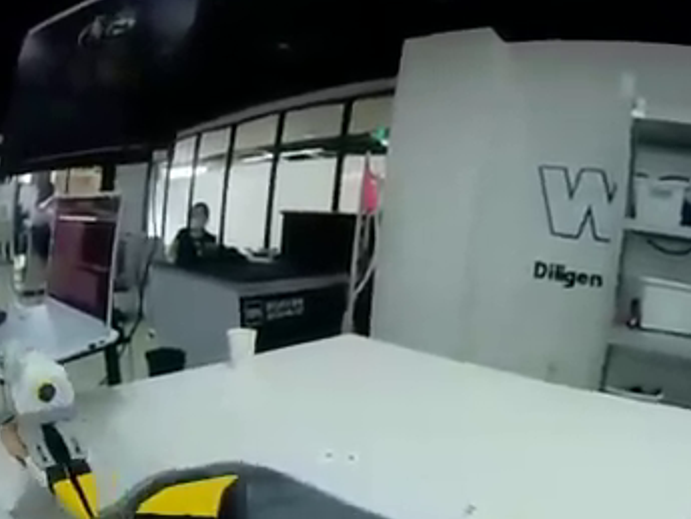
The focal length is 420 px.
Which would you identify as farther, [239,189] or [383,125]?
[239,189]

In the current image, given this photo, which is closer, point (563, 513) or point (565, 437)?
point (563, 513)

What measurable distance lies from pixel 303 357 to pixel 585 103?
2395mm

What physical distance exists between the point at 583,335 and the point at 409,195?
4.998ft

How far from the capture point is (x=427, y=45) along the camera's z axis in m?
2.860

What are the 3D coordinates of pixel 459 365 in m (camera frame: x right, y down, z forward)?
(0.298, 0.283, 1.071)

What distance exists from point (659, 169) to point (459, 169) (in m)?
1.313

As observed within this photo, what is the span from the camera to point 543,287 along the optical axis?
2482mm

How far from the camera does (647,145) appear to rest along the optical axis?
79.62 inches

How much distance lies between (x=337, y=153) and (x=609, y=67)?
2665 millimetres

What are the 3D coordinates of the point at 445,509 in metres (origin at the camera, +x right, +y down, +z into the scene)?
(0.111, 0.314, 0.455)

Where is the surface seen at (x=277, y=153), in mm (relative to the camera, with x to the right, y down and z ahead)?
(-819, -1208, 4754)

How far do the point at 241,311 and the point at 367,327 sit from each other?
3.709 ft

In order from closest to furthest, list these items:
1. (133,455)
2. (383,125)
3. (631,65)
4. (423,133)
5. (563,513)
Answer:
(563,513) < (133,455) < (631,65) < (423,133) < (383,125)

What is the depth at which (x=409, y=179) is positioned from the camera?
9.703 feet

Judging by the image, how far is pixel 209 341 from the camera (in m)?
2.585

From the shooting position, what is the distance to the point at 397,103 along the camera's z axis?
302.0 centimetres

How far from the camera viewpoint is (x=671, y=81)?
6.272 feet

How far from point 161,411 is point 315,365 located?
1.396 feet

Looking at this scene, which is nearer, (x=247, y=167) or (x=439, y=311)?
(x=439, y=311)

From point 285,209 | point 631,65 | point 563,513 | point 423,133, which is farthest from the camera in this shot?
point 285,209

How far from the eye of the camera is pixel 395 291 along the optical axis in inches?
119.01

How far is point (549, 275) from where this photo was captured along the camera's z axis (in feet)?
8.072
